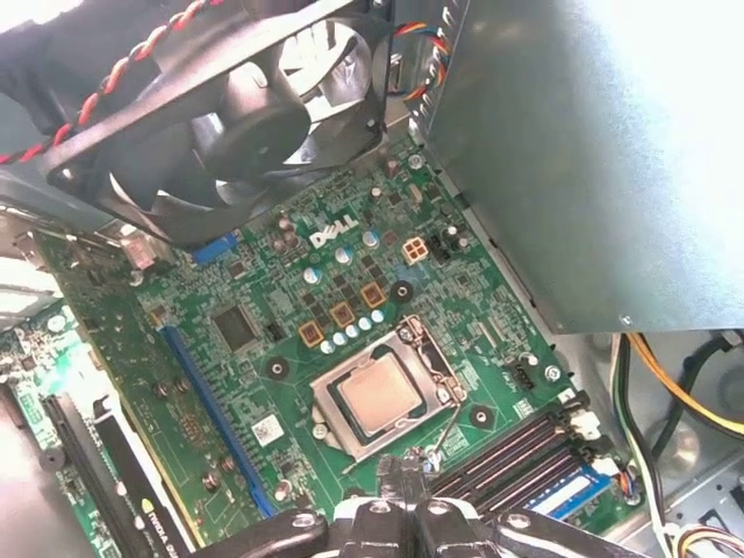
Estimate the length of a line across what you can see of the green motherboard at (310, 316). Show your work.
Actual size ~ 18.1 cm
Edge pixels: (129, 413), (472, 231)
Size in the image = sqrt((472 - 129)**2 + (413 - 231)**2) = 388 px
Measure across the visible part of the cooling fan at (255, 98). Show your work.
Actual size ~ 9.4 cm
Edge pixels: (84, 200), (389, 20)
Size in the image = sqrt((389 - 84)**2 + (200 - 20)**2) = 354 px
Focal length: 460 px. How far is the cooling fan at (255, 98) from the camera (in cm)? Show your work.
Depth = focal length * actual size / size in the image = 460 * 9.4 / 354 = 12.2 cm
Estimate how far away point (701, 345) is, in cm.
25.4
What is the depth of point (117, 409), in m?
0.16
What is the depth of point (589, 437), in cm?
22.2
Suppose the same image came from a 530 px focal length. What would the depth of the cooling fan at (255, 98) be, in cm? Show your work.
Depth = focal length * actual size / size in the image = 530 * 9.4 / 354 = 14.1 cm
